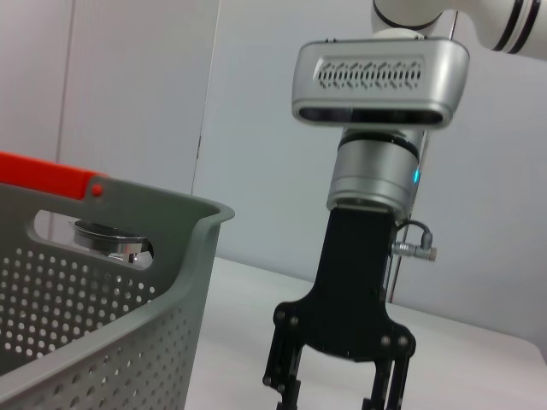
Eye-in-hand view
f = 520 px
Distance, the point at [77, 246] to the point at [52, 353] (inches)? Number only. 15.1
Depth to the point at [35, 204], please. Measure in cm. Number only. 41.2
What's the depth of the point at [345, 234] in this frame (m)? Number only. 0.328
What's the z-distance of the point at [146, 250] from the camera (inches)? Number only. 21.9
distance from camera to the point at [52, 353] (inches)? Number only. 7.7
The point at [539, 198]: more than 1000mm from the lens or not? no
